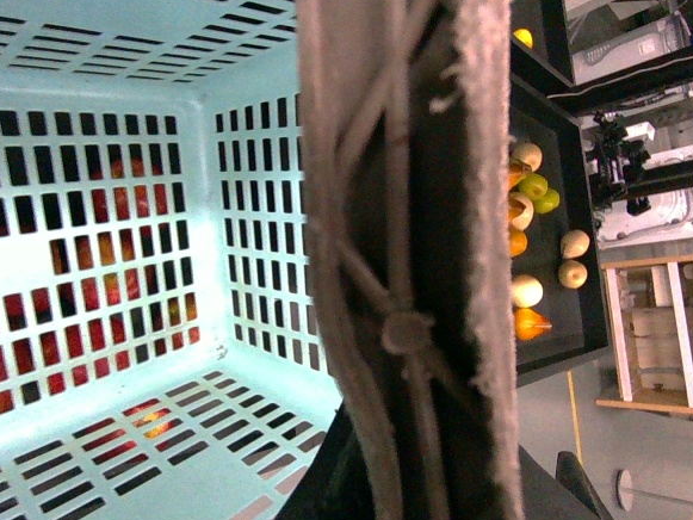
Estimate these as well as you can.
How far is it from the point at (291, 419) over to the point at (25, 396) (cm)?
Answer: 15.8 cm
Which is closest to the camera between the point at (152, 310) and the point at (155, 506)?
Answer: the point at (155, 506)
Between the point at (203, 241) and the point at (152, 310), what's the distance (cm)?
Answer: 5.9 cm
